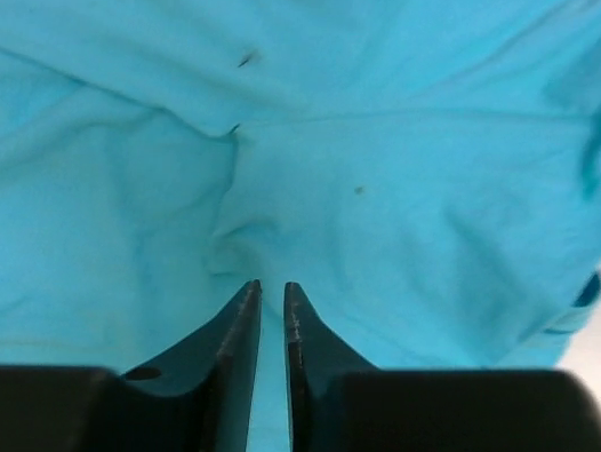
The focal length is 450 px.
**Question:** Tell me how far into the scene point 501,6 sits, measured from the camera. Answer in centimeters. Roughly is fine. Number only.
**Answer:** 23

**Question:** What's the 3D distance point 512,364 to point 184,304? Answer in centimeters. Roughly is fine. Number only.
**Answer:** 18

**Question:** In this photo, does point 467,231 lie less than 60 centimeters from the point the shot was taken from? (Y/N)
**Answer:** Y

